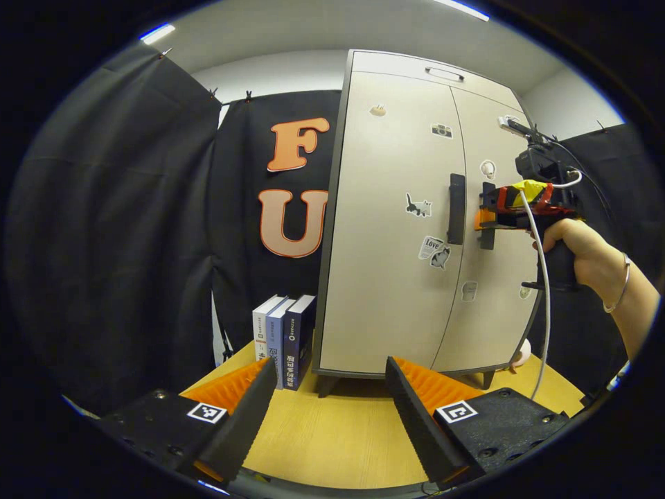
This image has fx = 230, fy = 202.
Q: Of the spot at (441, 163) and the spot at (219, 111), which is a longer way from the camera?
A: the spot at (219, 111)
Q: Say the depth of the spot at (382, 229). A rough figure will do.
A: 40 cm
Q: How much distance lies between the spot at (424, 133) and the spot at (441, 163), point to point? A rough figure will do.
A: 9 cm
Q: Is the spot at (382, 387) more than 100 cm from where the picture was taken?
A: no
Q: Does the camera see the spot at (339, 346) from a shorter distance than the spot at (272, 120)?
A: yes
